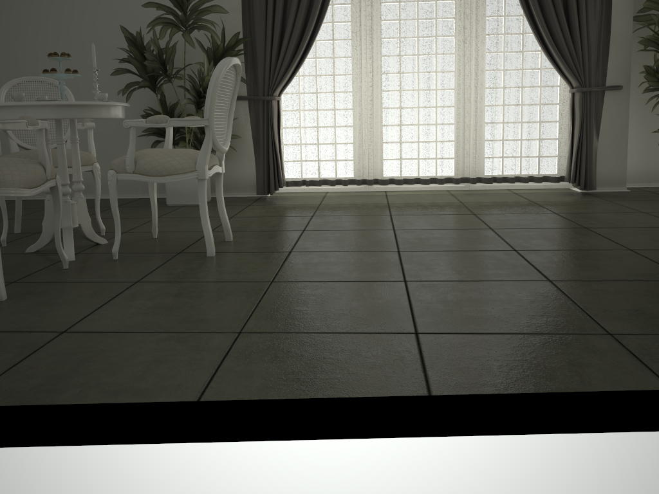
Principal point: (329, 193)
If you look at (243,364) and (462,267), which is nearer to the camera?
(243,364)

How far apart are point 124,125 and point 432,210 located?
2.45 metres

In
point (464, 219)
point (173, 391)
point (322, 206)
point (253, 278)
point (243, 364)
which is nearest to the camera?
point (173, 391)

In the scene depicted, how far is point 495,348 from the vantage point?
1724mm

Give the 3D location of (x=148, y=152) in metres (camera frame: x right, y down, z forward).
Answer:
(-0.97, -0.22, 3.05)

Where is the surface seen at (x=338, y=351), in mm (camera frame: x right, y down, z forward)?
(26, 481, 1728)

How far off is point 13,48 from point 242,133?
2.40 metres

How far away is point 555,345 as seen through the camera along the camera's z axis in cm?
174

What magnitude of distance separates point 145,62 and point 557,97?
363 centimetres

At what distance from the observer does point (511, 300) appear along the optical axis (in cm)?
218

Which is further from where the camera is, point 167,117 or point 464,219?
point 464,219

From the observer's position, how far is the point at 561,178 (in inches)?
209

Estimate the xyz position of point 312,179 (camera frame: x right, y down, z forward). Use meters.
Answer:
(-0.16, -0.13, 5.45)

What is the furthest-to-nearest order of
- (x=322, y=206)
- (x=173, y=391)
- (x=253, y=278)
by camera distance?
(x=322, y=206), (x=253, y=278), (x=173, y=391)

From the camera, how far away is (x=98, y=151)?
5.63m

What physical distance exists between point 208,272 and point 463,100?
366 cm

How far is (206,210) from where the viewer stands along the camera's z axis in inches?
120

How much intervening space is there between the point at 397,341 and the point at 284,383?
44cm

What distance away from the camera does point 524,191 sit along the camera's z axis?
5.45 meters

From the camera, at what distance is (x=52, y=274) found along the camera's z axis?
8.96 feet

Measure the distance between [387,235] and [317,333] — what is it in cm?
166

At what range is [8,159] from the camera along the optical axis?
8.40 ft
